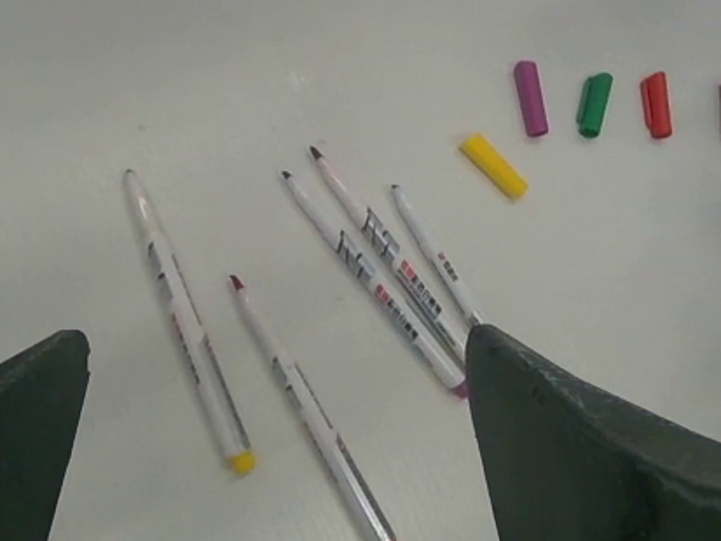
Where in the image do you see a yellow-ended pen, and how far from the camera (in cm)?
(185, 320), 26.9 cm

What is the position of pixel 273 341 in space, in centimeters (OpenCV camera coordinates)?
(-3.7, 2.9, 28.3)

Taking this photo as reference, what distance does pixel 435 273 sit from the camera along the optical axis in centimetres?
32.9

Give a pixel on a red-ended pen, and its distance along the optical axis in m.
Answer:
(308, 414), 0.282 m

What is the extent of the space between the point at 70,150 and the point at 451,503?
223mm

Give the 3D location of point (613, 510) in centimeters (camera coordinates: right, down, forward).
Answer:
(2.9, 2.8, 8.3)

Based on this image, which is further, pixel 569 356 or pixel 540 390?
pixel 569 356

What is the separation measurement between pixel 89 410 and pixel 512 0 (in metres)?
0.318

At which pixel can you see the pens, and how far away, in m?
(273, 346), 0.283 m

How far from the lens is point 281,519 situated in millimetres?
275

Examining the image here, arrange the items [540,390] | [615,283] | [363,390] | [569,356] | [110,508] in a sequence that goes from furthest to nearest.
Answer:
[615,283] > [569,356] > [363,390] > [110,508] > [540,390]

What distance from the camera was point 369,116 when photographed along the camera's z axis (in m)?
0.333

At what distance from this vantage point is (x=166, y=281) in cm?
26.9

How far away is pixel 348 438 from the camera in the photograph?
295 mm

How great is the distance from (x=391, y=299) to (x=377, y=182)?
58 mm

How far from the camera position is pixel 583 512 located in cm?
9.2

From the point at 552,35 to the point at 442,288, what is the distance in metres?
0.181

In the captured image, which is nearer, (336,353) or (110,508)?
(110,508)

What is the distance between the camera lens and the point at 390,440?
0.994 feet

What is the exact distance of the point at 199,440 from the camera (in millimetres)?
267
